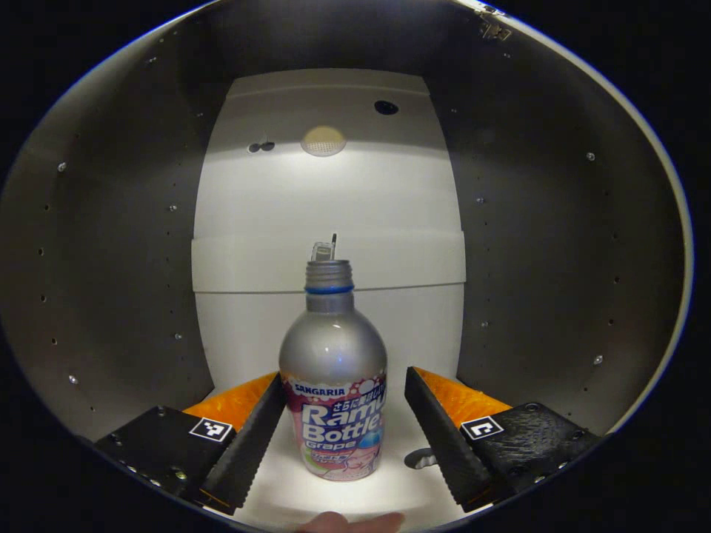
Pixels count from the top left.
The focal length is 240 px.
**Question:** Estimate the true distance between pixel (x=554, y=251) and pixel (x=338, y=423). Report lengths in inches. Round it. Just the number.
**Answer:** 8

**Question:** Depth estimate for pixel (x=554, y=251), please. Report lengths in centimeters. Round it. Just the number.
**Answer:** 14

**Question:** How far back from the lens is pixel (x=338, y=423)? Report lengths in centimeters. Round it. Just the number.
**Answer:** 10

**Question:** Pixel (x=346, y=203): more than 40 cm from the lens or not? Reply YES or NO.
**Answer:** NO

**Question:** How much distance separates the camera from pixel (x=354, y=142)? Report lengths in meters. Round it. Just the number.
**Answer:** 0.28

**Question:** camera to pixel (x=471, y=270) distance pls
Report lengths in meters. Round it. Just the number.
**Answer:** 0.28

